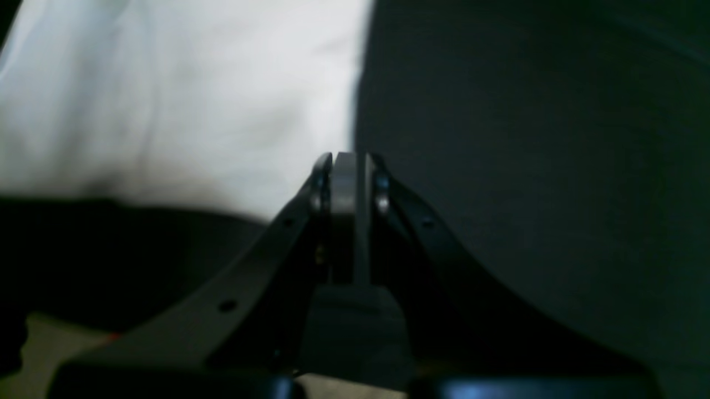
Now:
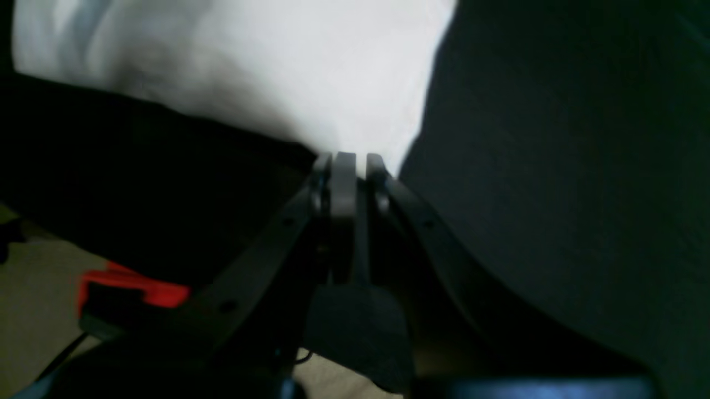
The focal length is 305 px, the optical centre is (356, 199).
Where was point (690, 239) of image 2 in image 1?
[605, 207]
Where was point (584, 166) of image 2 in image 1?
[499, 167]
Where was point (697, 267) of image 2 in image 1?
[616, 230]
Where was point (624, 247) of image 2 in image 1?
[548, 227]
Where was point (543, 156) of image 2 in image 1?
[462, 166]
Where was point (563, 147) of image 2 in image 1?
[477, 155]
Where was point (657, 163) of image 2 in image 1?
[562, 150]
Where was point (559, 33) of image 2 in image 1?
[453, 58]
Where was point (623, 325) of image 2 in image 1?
[561, 293]
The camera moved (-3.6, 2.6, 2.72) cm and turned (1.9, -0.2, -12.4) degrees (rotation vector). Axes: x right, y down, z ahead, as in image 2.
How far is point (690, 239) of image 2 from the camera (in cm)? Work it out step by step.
Same point in image 1: (605, 207)
Lens distortion: too large to triangulate
Depth by eye ≈ 18.3 cm
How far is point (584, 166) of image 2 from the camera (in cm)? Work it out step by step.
Same point in image 1: (499, 167)
Lens distortion: small
Without the rotation = (499, 167) rotated by (-1.9, 0.2, 12.4) degrees = (503, 209)
Parallax in x = 503 - 584 = -81 px
Pixels from centre = 503 - 356 = 147 px
Depth = (focal length · move right - pixels from centre · move ahead) / parallax = (305 · (-3.6) - 147 · 2.72) / (-81) = (-1098 - 399.84) / (-81) = -1497.84 / (-81) = 18.5 cm
